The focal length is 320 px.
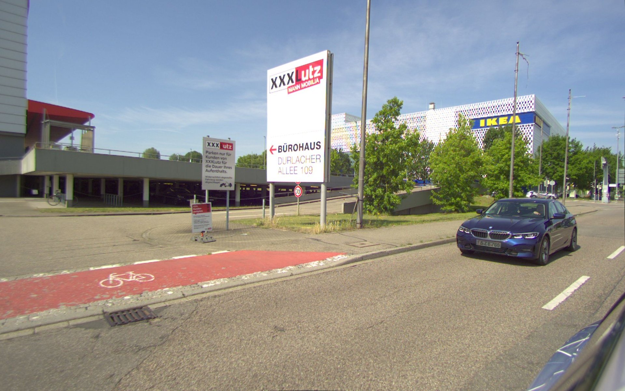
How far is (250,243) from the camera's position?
29.4ft

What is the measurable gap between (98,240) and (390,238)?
28.3 feet

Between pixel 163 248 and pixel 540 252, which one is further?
pixel 163 248

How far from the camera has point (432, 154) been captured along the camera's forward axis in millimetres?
28051

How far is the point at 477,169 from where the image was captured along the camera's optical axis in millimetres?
25737

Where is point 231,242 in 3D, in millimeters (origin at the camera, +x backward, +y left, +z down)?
(-9154, 2172, 1393)

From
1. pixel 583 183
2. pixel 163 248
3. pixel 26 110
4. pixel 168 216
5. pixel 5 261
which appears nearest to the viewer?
pixel 5 261

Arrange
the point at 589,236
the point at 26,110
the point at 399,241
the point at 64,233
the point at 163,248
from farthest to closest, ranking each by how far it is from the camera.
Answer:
the point at 26,110, the point at 589,236, the point at 64,233, the point at 399,241, the point at 163,248

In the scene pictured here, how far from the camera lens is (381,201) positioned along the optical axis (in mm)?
19326

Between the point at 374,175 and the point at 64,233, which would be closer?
the point at 64,233

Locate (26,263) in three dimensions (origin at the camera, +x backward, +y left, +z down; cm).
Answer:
(-650, 567, 138)

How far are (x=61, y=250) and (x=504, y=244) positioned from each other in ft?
34.1

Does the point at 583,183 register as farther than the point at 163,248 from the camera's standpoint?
Yes

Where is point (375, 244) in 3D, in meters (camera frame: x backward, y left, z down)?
(-8.67, -1.79, 1.35)

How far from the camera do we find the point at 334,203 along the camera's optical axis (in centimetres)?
2777

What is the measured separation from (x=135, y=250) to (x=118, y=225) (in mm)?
6198

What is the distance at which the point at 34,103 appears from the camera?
3249 centimetres

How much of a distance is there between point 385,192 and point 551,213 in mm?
11869

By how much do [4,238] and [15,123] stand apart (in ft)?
101

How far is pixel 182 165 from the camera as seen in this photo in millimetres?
24467

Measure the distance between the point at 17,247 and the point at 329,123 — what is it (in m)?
9.18

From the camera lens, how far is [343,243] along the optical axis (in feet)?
28.5

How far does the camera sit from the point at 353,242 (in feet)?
29.2
